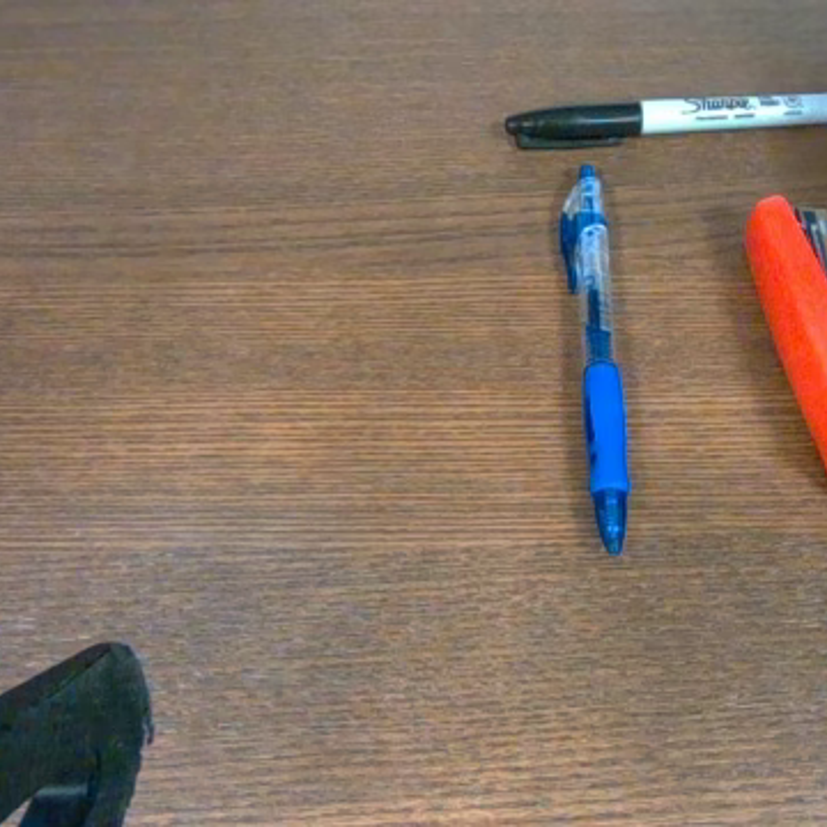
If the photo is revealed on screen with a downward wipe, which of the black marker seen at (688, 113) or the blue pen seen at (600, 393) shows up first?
The black marker
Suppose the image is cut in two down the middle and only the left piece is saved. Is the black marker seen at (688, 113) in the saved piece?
No
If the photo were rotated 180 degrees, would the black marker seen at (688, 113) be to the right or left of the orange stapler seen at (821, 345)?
Right
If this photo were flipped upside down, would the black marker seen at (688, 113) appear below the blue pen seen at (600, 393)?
Yes
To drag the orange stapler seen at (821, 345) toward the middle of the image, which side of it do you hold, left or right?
Left
